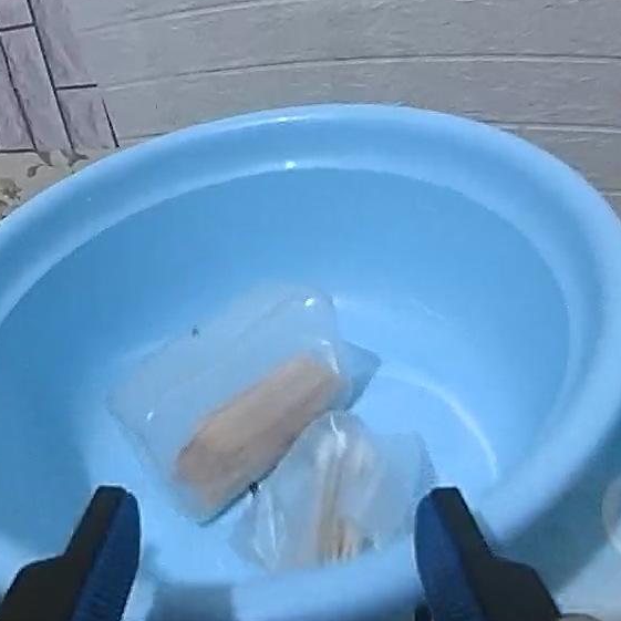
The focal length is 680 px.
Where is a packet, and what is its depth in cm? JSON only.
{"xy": [248, 425], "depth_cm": 26.2}
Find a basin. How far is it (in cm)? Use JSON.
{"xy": [65, 287], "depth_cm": 29.0}
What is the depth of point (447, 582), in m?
0.10
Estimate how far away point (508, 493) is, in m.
0.13
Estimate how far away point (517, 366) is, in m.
0.24
